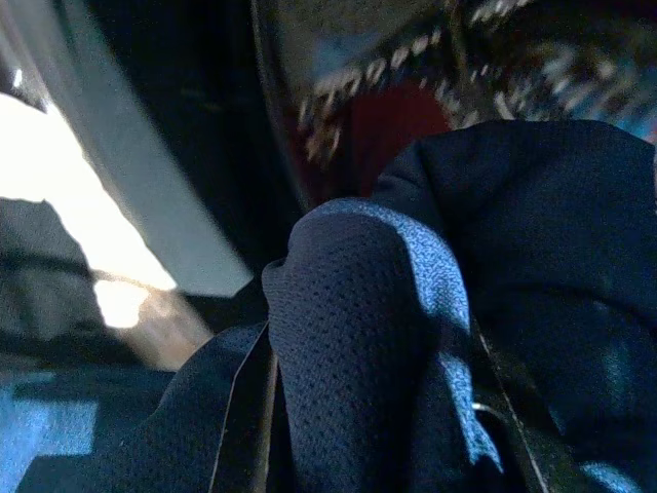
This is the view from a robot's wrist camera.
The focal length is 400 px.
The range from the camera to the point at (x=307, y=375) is 6.7 cm.
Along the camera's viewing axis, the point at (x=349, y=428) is 6.2 cm out.
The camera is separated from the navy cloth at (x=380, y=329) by 6.7 cm.
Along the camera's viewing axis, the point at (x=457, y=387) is 6.6 cm out.
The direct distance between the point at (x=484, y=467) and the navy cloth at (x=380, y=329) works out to 2.6 cm.
